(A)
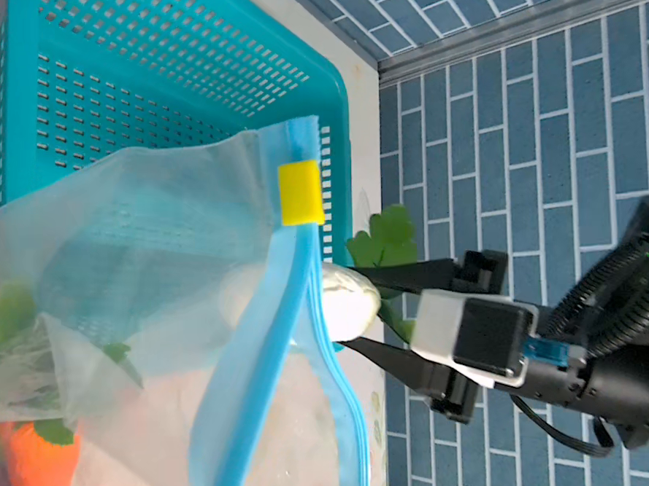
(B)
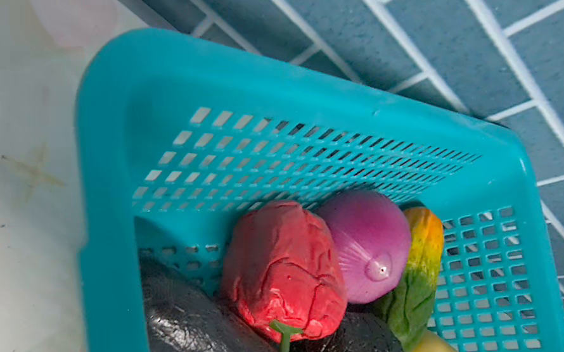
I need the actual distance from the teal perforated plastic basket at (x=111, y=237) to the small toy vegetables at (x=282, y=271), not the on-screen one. About 10.8 centimetres.
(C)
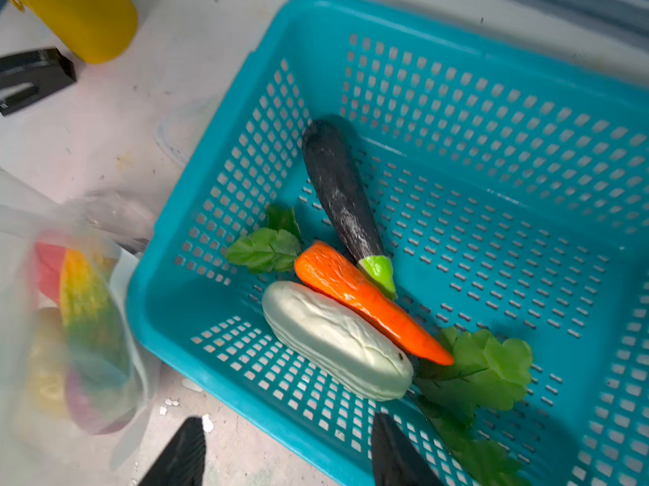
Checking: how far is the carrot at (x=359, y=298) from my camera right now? About 27.0 centimetres.
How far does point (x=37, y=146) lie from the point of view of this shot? About 34.6 centimetres.
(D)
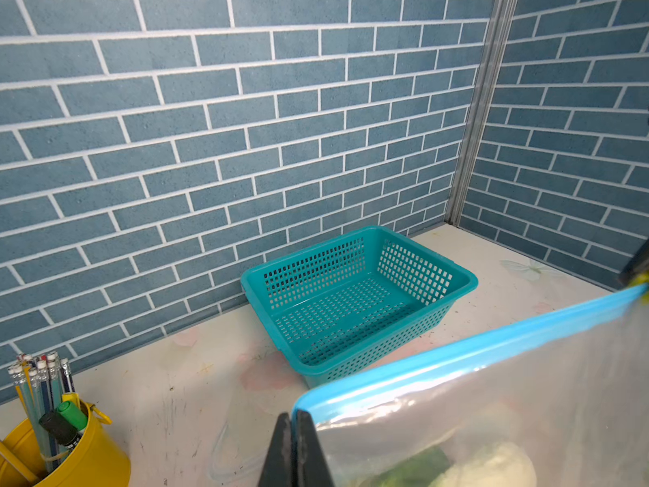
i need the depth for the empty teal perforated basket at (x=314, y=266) About 58.8 centimetres.
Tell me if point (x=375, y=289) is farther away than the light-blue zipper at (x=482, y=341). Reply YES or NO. YES.
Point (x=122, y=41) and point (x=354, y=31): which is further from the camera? Point (x=354, y=31).
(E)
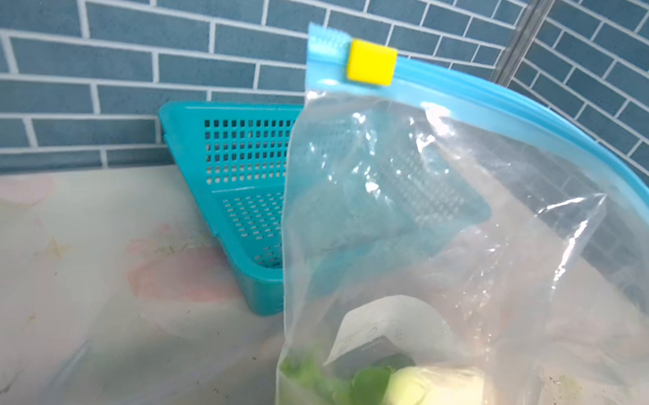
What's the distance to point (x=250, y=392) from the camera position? About 33.0 centimetres.
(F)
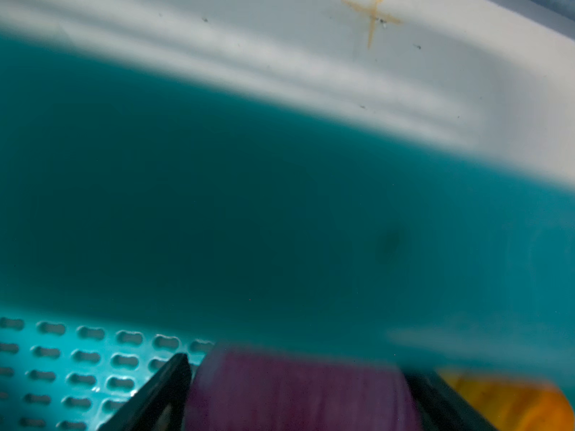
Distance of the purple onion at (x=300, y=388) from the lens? About 6.2 centimetres.
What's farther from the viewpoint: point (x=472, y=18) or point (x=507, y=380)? Point (x=472, y=18).
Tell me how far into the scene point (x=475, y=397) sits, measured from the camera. About 8.9 centimetres.
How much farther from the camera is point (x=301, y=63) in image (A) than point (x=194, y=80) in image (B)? 32.5 centimetres.
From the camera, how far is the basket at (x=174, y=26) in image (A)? About 37.9 centimetres.
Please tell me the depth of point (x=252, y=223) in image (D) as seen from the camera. About 56.4 centimetres.
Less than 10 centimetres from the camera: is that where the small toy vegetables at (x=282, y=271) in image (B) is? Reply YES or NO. NO.
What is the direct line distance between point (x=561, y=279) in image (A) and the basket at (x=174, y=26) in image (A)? About 65.2 centimetres.
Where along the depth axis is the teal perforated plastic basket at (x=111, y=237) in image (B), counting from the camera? About 12.0 centimetres.
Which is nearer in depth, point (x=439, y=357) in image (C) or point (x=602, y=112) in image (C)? Point (x=602, y=112) in image (C).
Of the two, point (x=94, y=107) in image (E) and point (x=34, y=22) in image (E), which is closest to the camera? Point (x=34, y=22) in image (E).
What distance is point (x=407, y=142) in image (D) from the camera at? About 73.0 centimetres.
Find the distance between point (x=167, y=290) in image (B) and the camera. About 18.4 centimetres.
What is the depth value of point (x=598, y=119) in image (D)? About 65.0 centimetres.
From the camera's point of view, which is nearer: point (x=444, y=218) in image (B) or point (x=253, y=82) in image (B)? Point (x=253, y=82) in image (B).
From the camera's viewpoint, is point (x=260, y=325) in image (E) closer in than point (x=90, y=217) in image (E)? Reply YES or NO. YES.
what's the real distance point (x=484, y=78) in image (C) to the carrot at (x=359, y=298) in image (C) About 16.9 centimetres.
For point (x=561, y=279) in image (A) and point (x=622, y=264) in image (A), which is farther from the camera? Point (x=561, y=279) in image (A).
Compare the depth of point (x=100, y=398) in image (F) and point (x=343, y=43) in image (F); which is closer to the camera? Point (x=100, y=398) in image (F).
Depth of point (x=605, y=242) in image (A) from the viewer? About 78.5 centimetres.
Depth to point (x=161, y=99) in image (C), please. About 35.1 centimetres.
